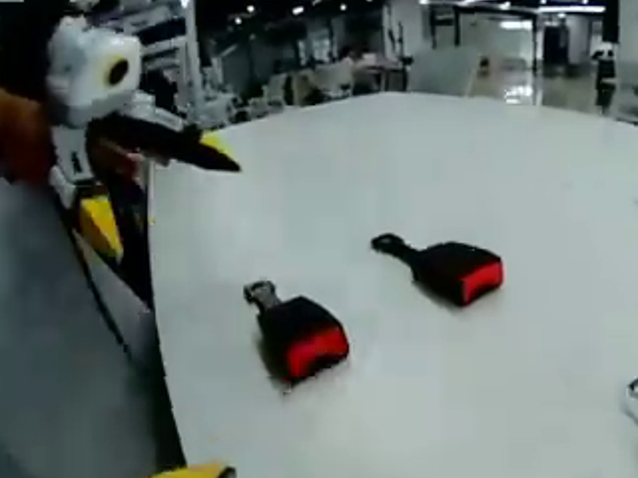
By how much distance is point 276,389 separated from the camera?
309 mm

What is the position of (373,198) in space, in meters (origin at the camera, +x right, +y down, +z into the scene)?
(0.093, -0.071, 0.720)

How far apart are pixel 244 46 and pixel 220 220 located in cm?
594.5

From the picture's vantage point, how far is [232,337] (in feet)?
1.288

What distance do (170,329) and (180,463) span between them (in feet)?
0.646

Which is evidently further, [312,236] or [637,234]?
[312,236]

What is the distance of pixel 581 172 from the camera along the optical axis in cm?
69.8

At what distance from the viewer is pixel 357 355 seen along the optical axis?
327 mm

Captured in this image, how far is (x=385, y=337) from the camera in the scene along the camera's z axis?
1.117 ft

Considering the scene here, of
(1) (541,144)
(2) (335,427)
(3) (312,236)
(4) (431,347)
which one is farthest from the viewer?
(1) (541,144)

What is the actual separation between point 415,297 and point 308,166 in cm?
76.0

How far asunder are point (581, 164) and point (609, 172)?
7.4 cm

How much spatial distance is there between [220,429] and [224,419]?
0.036 feet

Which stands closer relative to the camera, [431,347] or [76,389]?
[431,347]

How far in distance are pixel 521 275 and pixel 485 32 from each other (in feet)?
19.940

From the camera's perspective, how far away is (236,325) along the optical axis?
0.414 metres

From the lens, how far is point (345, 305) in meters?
0.404

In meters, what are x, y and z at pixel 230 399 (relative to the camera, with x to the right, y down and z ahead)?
(-0.074, 0.121, 0.308)

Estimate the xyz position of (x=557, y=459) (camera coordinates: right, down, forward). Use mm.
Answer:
(130, 125, 186)

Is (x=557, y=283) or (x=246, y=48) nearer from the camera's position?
(x=557, y=283)

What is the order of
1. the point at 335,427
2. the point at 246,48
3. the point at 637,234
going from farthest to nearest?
1. the point at 246,48
2. the point at 637,234
3. the point at 335,427

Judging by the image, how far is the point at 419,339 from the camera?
32.7cm

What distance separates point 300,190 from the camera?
0.881 m
